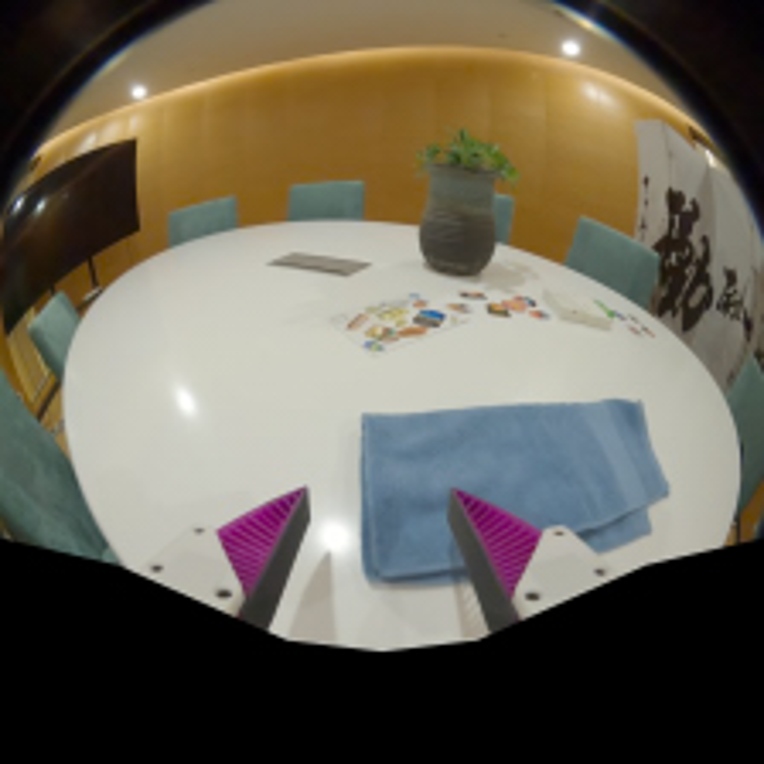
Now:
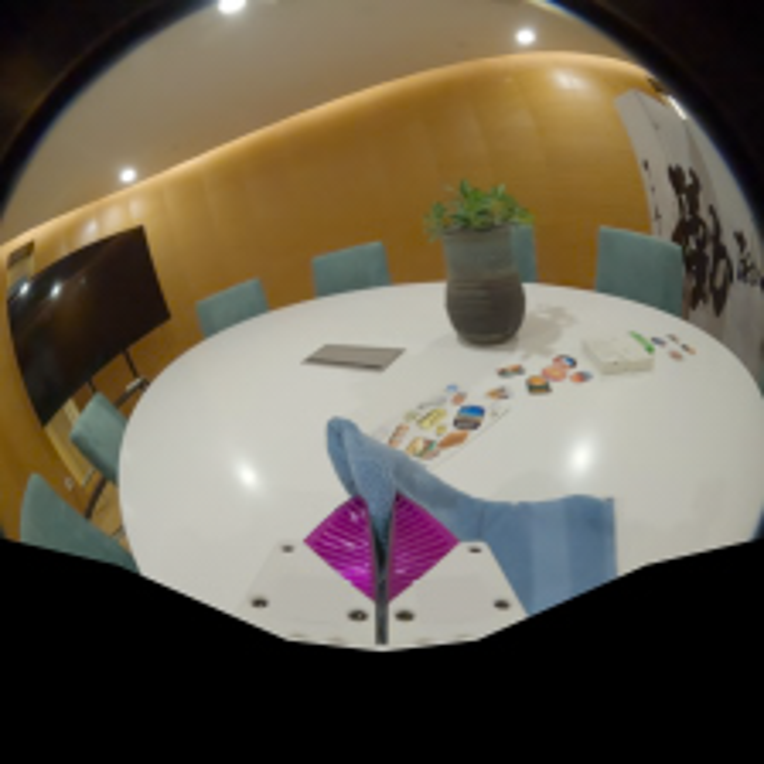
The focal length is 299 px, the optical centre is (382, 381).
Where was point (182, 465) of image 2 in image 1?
[132, 344]
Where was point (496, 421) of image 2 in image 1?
[455, 326]
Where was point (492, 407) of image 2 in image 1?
[452, 315]
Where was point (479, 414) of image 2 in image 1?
[438, 317]
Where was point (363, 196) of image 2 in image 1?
[354, 140]
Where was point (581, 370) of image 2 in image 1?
[540, 309]
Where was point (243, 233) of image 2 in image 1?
[228, 156]
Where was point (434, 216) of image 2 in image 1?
[428, 154]
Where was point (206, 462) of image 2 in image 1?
[157, 338]
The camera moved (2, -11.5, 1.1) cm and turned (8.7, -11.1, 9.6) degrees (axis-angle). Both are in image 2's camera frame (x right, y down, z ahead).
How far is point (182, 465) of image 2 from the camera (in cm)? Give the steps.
In image 1: (132, 344)
Lens distortion: too large to triangulate
Depth by eye ≈ 56.7 cm
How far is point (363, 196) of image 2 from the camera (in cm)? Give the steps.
In image 1: (354, 140)
Lens distortion: too large to triangulate
Depth by eye ≈ 256.0 cm
